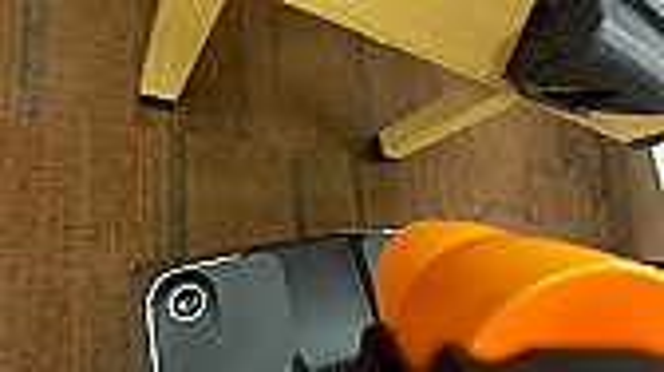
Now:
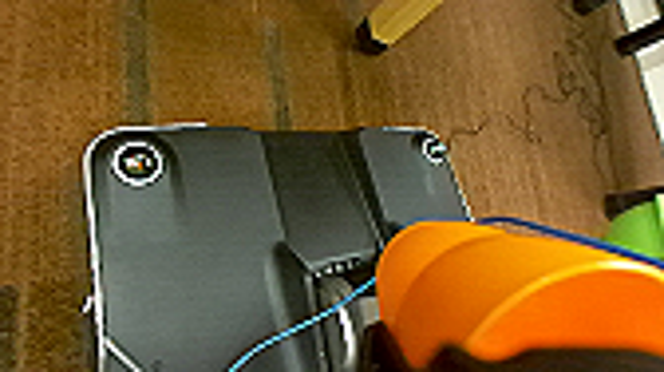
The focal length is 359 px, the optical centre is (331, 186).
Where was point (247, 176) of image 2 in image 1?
[273, 299]
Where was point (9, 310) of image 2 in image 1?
out of view
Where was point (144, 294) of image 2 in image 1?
out of view
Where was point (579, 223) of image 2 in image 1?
hidden
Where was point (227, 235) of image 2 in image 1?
[257, 354]
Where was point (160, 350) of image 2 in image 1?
out of view
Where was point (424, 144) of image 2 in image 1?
hidden
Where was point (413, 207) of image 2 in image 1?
hidden
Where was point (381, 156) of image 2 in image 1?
hidden
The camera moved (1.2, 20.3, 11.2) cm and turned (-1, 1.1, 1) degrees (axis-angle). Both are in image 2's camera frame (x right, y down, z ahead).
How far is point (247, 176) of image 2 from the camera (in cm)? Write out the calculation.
In image 1: (273, 299)
Lens distortion: small
Without the rotation = (273, 299) rotated by (1, -1.1, -1) degrees = (268, 294)
Disparity in y = 294 − 176 = 118 px
Pixels from centre = 294 − 186 = 108 px
Depth = (focal length × move down − pixels from centre × move ahead) ÷ disparity = (359 × 20.3 − 108 × 11.2) ÷ 118 = (7287.7 − 1209.6) ÷ 118 = 6078.1 ÷ 118 = 51.5 cm
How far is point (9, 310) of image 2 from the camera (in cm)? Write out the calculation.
In image 1: out of view, so can't triangulate
Depth ≈ 55.2 cm
